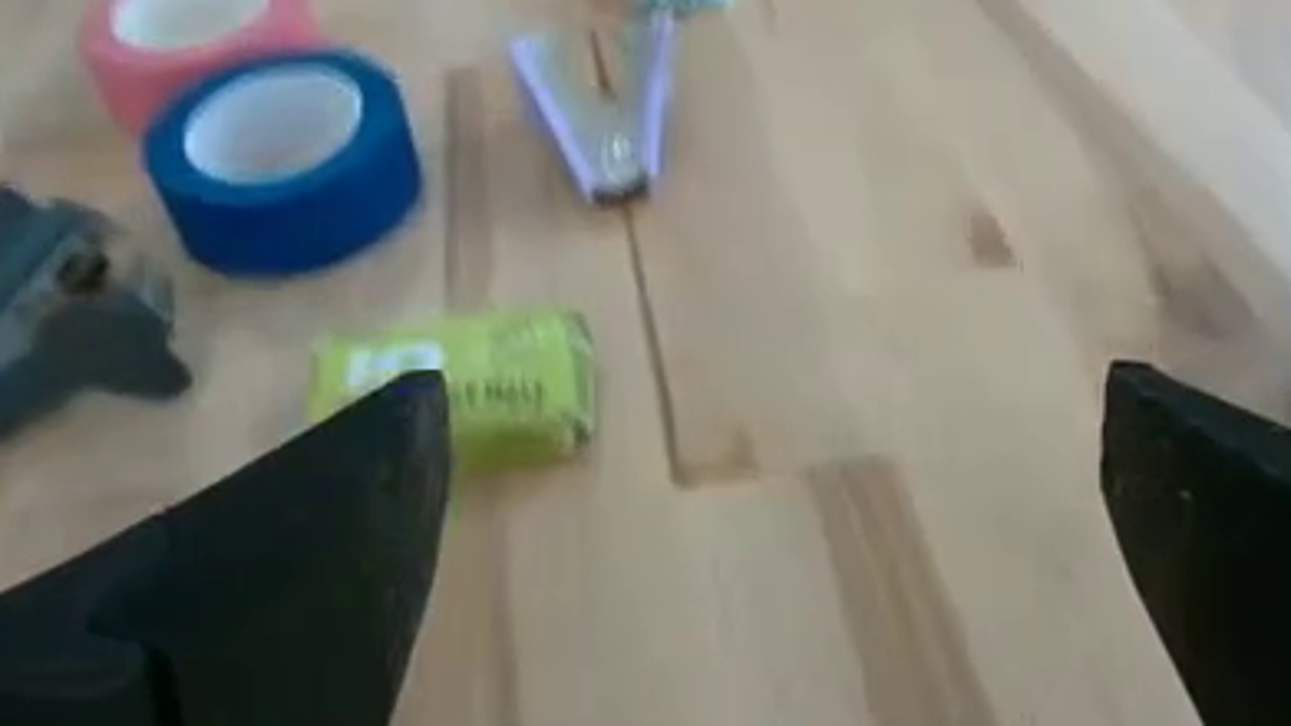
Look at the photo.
[request] If a pan meant to centre the blue tape went the right way but far too far, which edge of the view would the blue tape drift toward, right or left?
[reply] Right.
[request] After flipping this image so top swaps with bottom, is the blue tape on the left or right?
[reply] Left.
